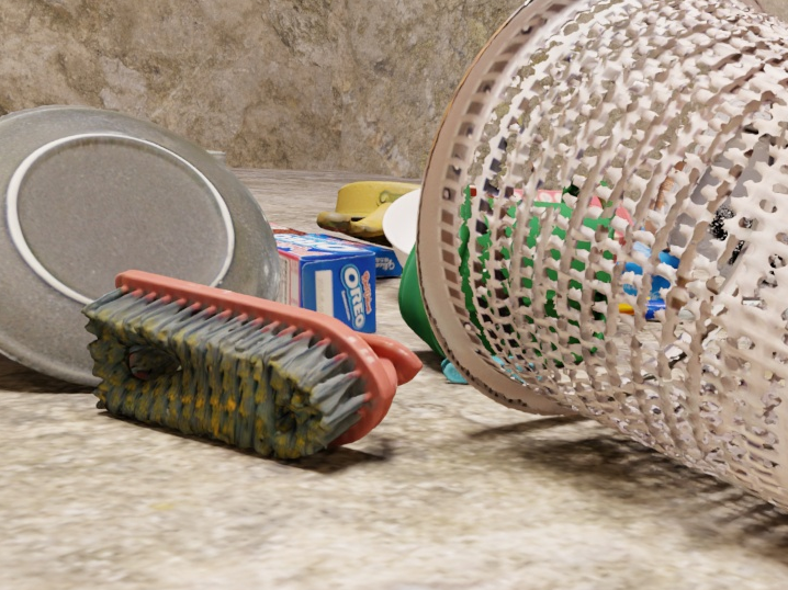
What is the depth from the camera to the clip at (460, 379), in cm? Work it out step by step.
Edge pixels: (441, 365), (505, 362)
Actual size across the line of sight ≈ 3.6 cm
Size in the image = sqrt((505 - 441)^2 + (365 - 362)^2) = 64 px
Focal length ≈ 1010 px
Distance = focal length * actual size / size in the image = 1010 * 3.6 / 64 = 56.8 cm
